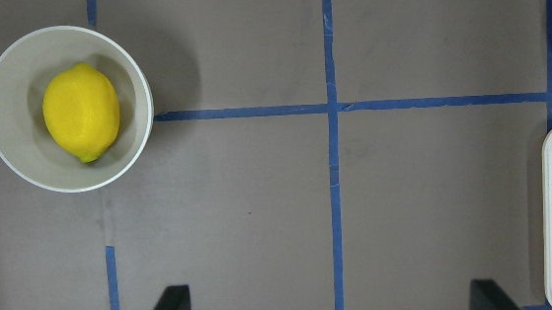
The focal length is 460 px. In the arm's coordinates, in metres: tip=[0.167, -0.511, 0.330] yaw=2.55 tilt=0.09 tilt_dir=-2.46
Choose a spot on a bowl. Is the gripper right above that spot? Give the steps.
Bowl: pixel (14, 137)
Where the gripper would land: (297, 174)
Offset right in the picture ≈ -0.268 m
Offset up in the picture ≈ 0.048 m
Picture right, in the arm's axes = (cos(yaw), sin(yaw)) = (cos(2.55), sin(2.55)) = (-0.830, 0.558)
Picture up, in the arm's axes = (-sin(yaw), cos(yaw)) = (-0.558, -0.830)
Move = offset right × picture right + offset up × picture up = -0.268 × (-0.830, 0.558) + 0.048 × (-0.558, -0.830) = (0.196, -0.189) m
Goal = tip + move = (0.167, -0.511) + (0.196, -0.189) = (0.363, -0.700) m
Length of the move = √(0.196² + (-0.189)²) = 0.272 m
Lined up (within 0.02 m)? 0.272 ≥ 0.02, so no
